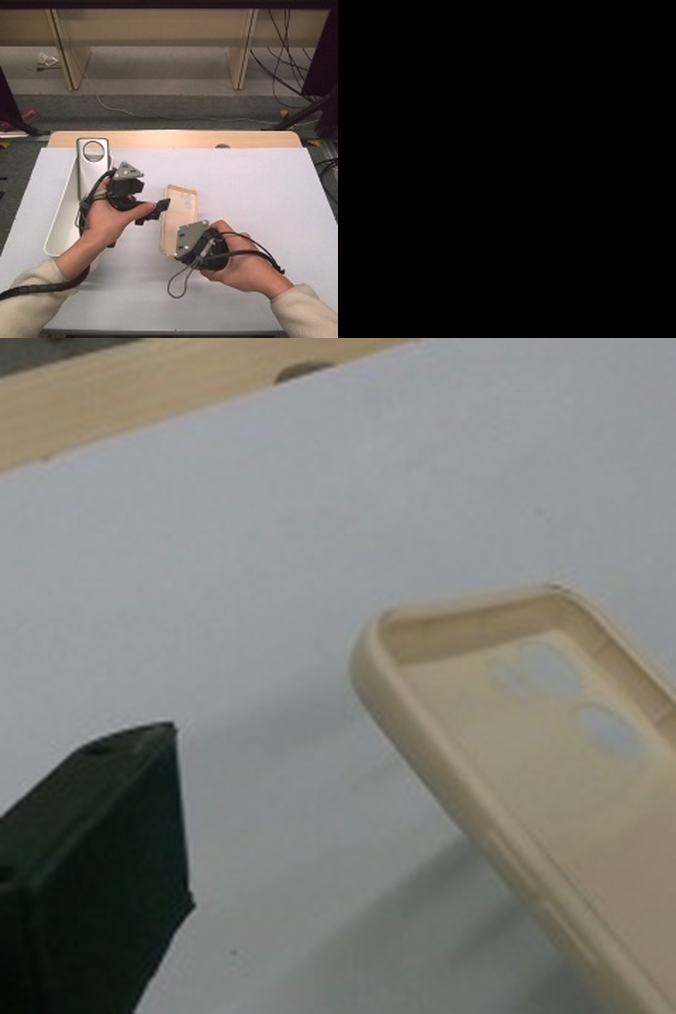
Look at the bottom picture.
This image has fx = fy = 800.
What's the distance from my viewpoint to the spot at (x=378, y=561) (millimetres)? I'd say 314mm.
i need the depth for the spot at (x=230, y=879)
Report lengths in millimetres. Looks like 227mm.
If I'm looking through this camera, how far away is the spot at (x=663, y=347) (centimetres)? Maybe 43.5cm.
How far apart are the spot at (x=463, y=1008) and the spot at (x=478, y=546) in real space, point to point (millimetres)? About 184mm, straight-line.
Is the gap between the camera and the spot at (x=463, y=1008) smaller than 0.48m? yes
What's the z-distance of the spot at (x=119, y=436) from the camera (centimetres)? Looks like 35.5cm.
